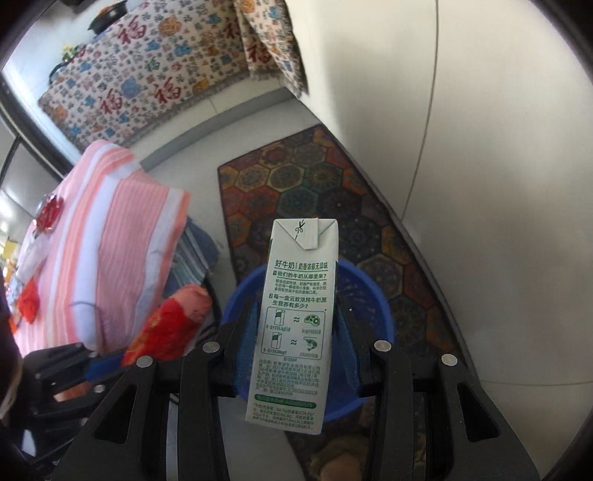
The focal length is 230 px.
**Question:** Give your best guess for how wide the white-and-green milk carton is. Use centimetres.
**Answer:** 4cm

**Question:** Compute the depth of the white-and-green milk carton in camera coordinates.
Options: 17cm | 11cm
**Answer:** 11cm

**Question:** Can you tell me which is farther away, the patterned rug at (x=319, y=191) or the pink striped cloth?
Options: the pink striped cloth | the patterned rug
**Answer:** the patterned rug

